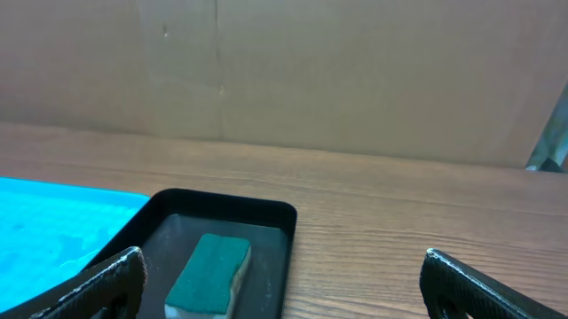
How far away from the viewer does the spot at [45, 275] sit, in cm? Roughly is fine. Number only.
29
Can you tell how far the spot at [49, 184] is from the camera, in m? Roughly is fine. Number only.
0.43
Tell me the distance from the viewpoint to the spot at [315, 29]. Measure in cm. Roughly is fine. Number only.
53
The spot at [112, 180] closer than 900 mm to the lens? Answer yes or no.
Yes.
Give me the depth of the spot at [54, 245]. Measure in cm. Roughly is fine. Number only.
33
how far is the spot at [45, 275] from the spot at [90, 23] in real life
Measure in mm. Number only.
484
